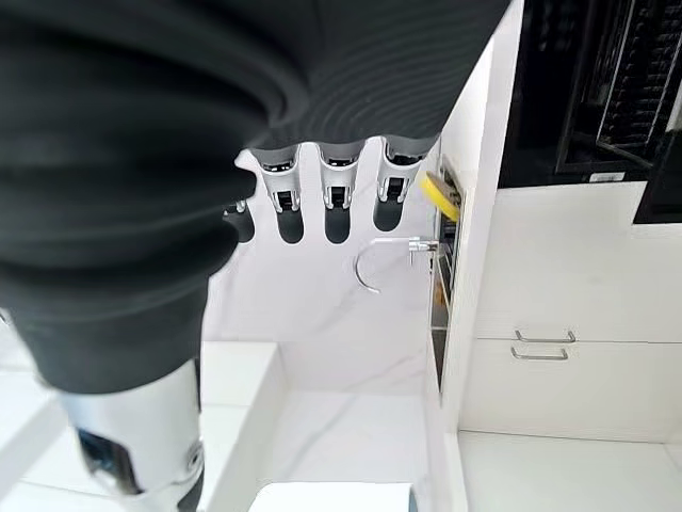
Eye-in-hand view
<question>Along the viewing direction, how far away is pixel x=156, y=458?</question>
<answer>about 6.8cm</answer>
<question>Say the depth of pixel x=276, y=166.</question>
<answer>about 15.3cm</answer>
<question>What's the z-distance of pixel x=190, y=355 from the camera?</question>
<answer>about 7.0cm</answer>
<question>between pixel x=604, y=453 and pixel x=439, y=79 which is further from camera</question>
<answer>pixel x=604, y=453</answer>
<question>Distance between pixel x=276, y=166 and pixel x=439, y=79 please</question>
<answer>about 8.8cm</answer>
<question>How far is pixel x=503, y=109 from me, looking through this camera?</question>
<answer>about 57.3cm</answer>
